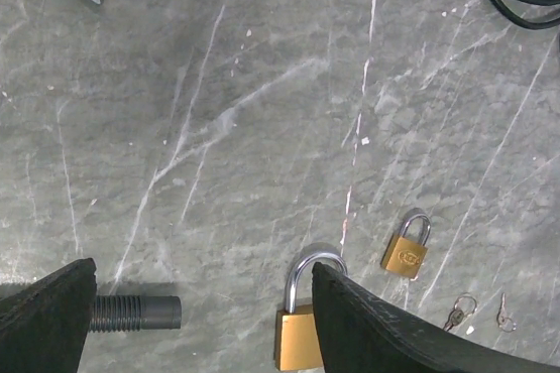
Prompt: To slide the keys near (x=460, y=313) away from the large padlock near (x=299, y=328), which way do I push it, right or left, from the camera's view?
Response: right

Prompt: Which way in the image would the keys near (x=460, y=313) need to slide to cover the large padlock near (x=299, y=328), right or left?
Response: left

